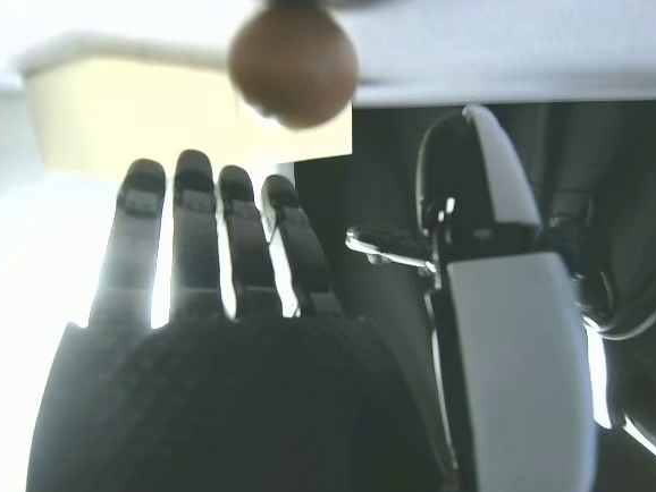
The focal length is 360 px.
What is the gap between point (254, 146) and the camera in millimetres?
276

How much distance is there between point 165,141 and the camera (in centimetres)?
22.9

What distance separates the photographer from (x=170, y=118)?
226mm

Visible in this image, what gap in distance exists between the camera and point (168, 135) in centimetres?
22.9

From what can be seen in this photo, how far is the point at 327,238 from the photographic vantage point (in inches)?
33.37

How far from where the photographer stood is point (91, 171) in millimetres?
213

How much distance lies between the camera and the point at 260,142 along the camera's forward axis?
279mm

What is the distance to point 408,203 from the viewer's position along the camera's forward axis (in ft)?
2.634
